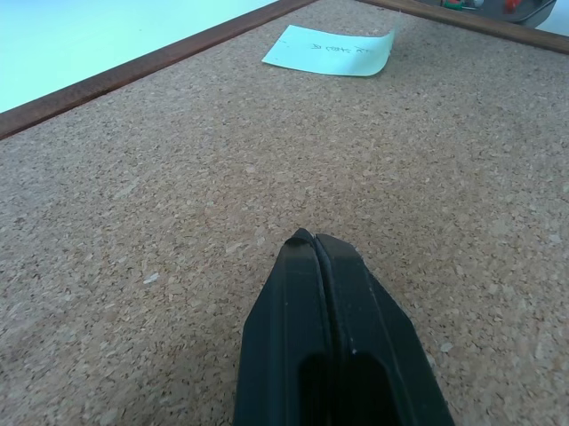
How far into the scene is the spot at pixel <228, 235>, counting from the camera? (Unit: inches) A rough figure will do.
4
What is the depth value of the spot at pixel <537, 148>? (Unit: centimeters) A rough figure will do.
14
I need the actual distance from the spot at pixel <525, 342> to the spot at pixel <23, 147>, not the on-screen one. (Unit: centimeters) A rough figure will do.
19
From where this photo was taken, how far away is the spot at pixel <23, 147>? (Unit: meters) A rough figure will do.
0.15
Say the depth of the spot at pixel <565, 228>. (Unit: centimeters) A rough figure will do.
11
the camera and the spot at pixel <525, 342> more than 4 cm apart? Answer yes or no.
Yes
